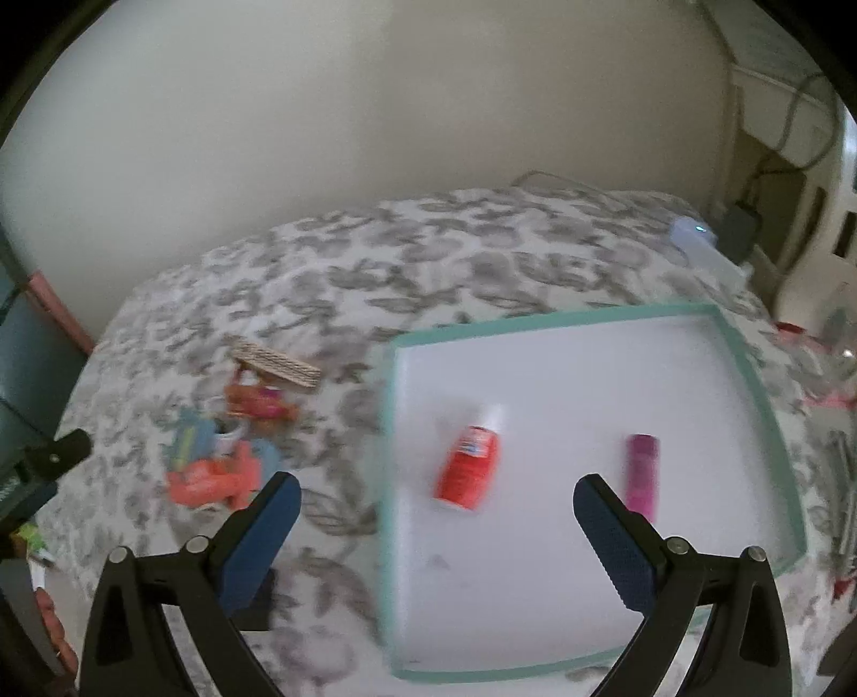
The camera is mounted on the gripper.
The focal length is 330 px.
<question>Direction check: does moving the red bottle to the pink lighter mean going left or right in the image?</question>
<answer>Right.</answer>
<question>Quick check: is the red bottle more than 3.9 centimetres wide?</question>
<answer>No.</answer>
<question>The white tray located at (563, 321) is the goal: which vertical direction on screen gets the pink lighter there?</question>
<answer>Up.</answer>
